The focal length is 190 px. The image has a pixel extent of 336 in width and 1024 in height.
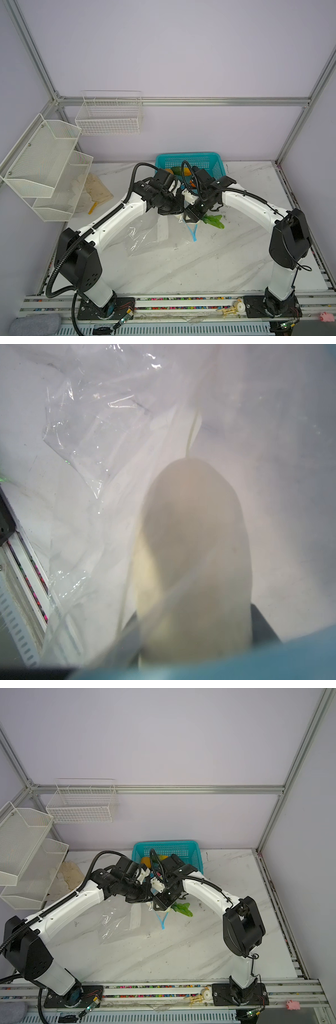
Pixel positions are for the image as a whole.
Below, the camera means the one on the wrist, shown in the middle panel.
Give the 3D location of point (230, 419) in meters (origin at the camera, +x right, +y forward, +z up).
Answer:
(0.068, 0.192, 0.093)

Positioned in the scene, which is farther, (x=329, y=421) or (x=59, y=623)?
(x=59, y=623)

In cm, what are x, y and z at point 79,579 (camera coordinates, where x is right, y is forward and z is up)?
(-12.4, 29.6, -9.0)

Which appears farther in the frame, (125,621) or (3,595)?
(3,595)

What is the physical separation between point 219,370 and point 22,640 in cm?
47.9

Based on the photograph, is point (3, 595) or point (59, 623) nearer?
point (59, 623)

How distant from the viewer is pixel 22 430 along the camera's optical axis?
323mm

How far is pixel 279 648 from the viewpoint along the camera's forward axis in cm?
18.7

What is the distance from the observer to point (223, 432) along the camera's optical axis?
0.197 m

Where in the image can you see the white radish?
(191,548)

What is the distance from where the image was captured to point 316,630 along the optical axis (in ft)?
0.568

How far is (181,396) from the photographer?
213 mm

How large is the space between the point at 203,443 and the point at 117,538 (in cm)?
15.8

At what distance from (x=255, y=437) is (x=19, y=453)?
0.353 m

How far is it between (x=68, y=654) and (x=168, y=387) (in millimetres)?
384

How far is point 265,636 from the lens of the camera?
0.067 meters

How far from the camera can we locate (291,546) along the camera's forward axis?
177mm

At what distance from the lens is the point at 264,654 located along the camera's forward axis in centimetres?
6.0
